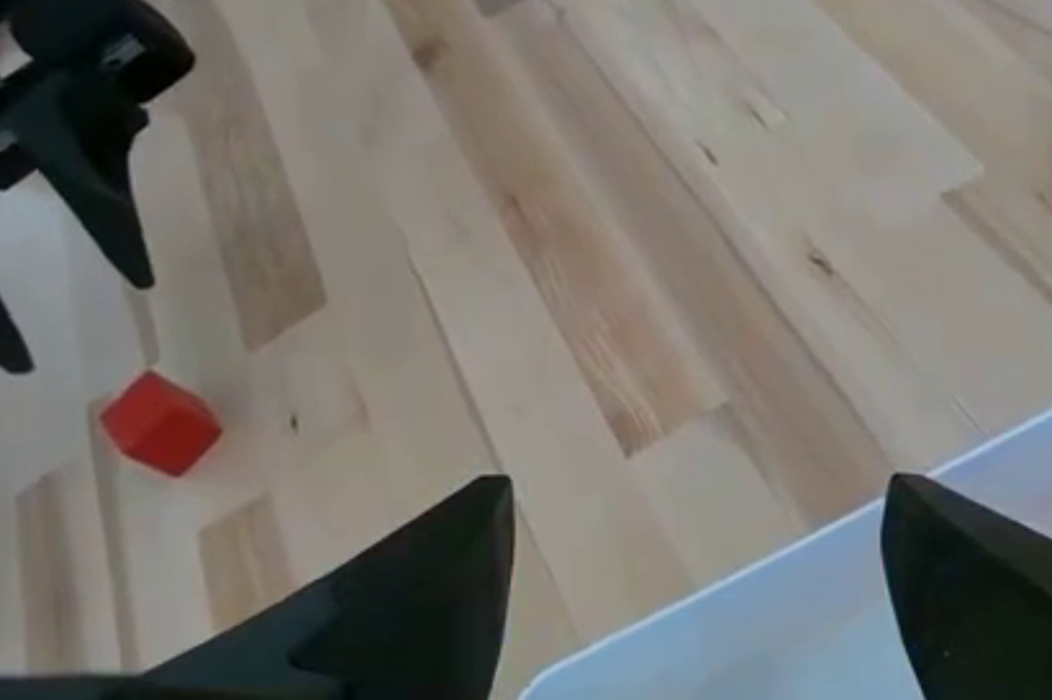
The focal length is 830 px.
The estimated width of the red bar block seen at [160, 421] is 4.2 centimeters.
Measured from the camera, the red bar block seen at [160, 421] is 34.9 centimeters away.
